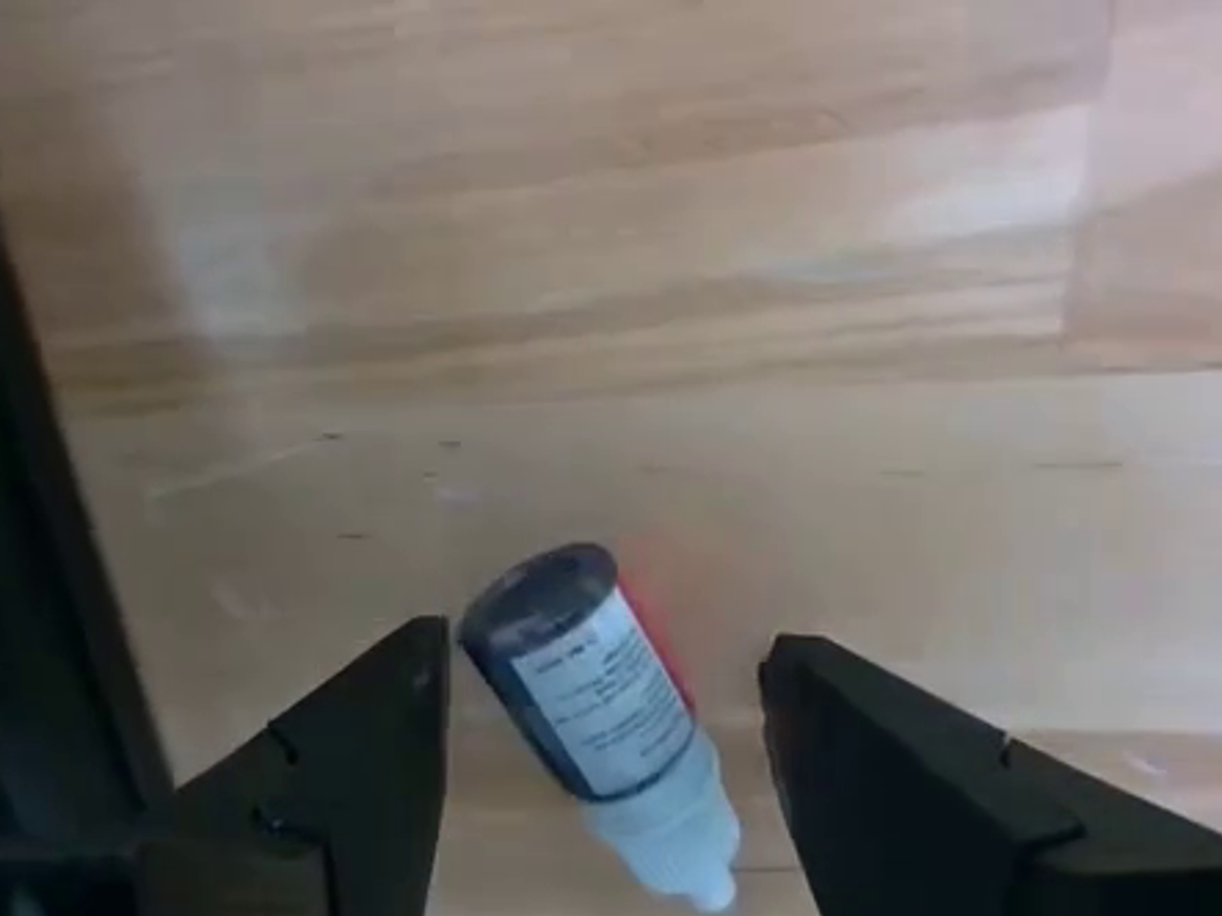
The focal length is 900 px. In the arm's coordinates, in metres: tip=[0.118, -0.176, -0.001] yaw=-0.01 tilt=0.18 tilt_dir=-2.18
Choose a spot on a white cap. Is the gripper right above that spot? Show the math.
White cap: pixel (671, 829)
Spot straight below the gripper: (616, 663)
Offset right in the picture ≈ 0.007 m
Offset up in the picture ≈ -0.018 m
Picture right, in the arm's axes = (cos(yaw), sin(yaw)) = (cos(-0.01), sin(-0.01)) = (1.000, -0.010)
Picture up, in the arm's axes = (-sin(yaw), cos(yaw)) = (0.010, 1.000)
Move = offset right * picture right + offset up * picture up = 0.007 * (1.000, -0.010) + (-0.018) * (0.010, 1.000) = (0.007, -0.018) m
Goal = tip + move = (0.118, -0.176) + (0.007, -0.018) = (0.125, -0.194) m
Length of the move = sqrt(0.007^2 + (-0.018)^2) = 0.019 m
Lined up (within 0.02 m)? 0.019 < 0.02, so yes
